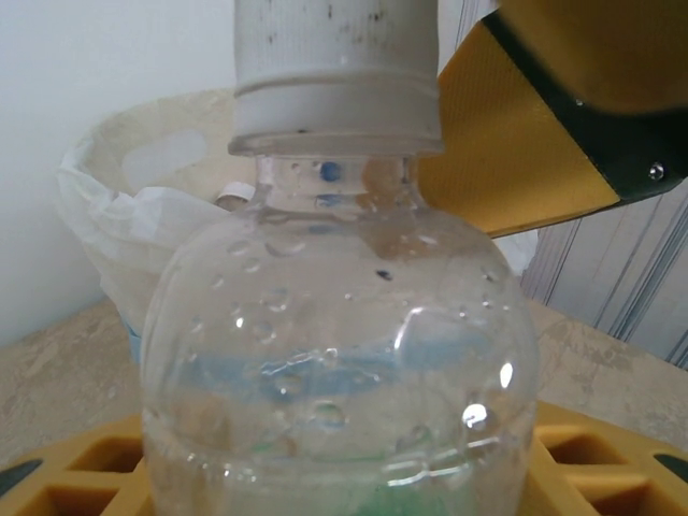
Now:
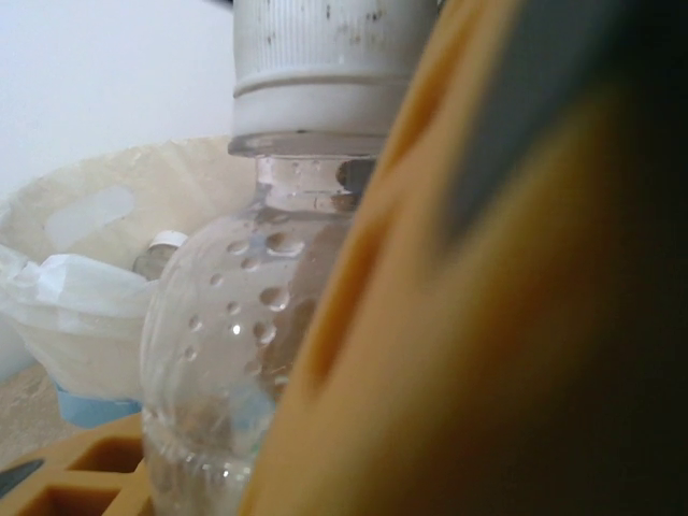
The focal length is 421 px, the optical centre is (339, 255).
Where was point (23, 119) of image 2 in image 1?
[97, 58]
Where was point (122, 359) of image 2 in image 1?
hidden
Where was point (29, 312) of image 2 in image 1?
[120, 247]
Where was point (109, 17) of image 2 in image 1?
out of view
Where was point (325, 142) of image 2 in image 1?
moved
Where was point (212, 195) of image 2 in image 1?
hidden
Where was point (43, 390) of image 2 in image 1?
[102, 331]
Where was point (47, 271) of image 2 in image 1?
[142, 204]
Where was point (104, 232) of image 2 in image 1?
[176, 177]
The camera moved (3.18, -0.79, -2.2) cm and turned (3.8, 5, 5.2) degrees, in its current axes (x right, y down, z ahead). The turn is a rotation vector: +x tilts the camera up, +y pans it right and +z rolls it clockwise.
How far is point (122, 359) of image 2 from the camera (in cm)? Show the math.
Same point in image 1: hidden, so can't triangulate
Estimated depth ≈ 17.8 cm
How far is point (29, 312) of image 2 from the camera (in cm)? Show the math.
Same point in image 1: (120, 247)
Lens distortion: small
With the camera's turn undone = (120, 247) rotated by (-3.8, -5, -5.2) degrees = (72, 298)
Shift in x = 72 - 29 = 43 px
Pixels from centre = 72 - 339 = -267 px
Depth = (focal length × move right - pixels from centre × move ahead) / shift = (421 × 3.18 - (-267) × (-2.2)) / 43 = (1338.78 - 587.4) / 43 = 751.38 / 43 = 17.5 cm
